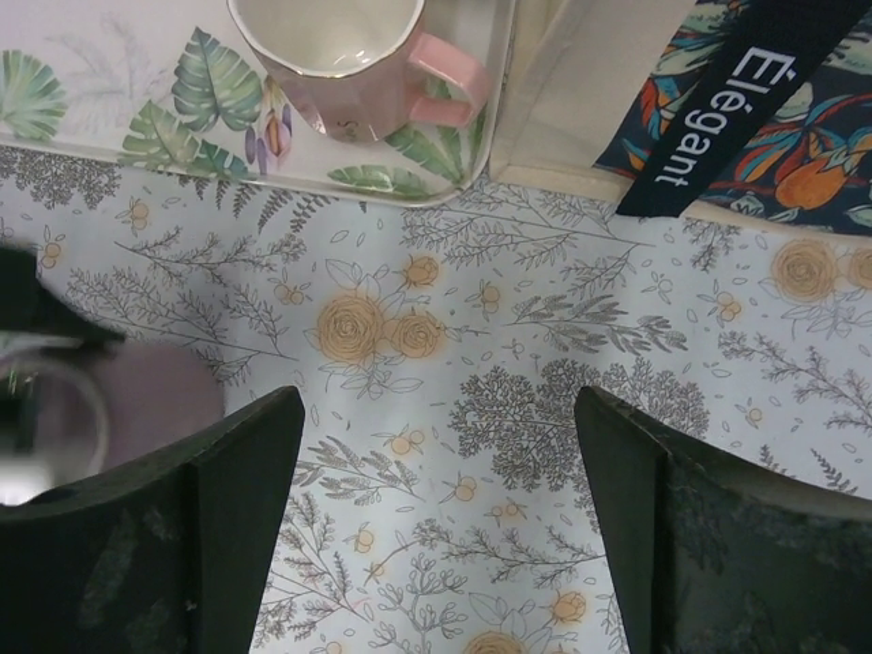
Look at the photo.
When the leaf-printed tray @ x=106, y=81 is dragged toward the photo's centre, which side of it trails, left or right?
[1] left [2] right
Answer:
1
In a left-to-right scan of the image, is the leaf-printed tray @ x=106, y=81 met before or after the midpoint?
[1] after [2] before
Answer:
2
